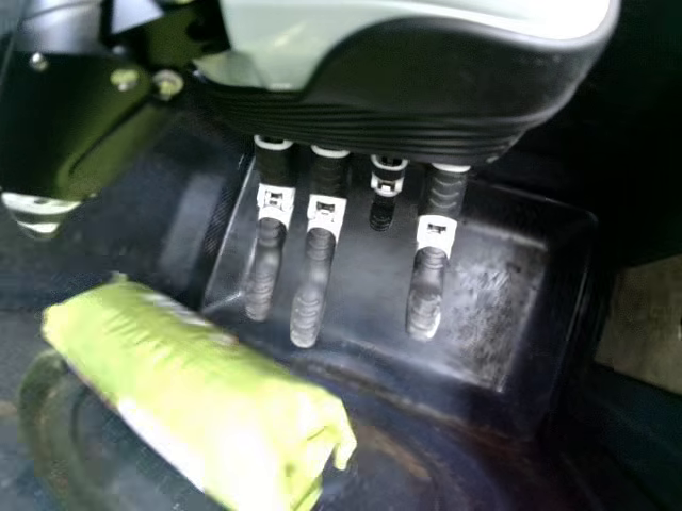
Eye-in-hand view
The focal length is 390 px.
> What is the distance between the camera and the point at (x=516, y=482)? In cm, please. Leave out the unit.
17.4
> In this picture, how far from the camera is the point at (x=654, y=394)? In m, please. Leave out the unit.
0.116
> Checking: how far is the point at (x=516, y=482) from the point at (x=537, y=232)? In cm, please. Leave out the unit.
19.2
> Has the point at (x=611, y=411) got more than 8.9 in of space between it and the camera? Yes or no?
no
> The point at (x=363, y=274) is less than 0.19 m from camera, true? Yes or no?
no
